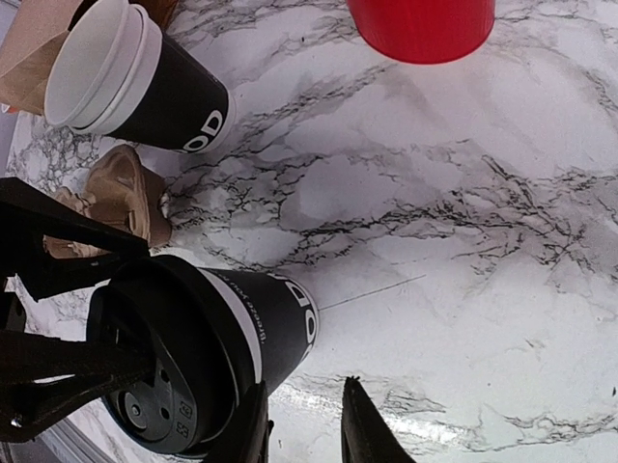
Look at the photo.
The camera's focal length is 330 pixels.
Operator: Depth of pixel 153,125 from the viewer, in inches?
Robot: About 7.4 inches.
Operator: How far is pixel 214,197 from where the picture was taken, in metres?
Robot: I'd say 0.251 metres.
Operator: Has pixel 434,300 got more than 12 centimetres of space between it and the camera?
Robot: Yes
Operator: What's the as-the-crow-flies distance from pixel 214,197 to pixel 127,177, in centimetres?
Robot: It comes to 8.7 centimetres.
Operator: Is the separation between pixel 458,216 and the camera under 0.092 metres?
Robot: No
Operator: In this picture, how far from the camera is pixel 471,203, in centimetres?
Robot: 17.8 centimetres from the camera.
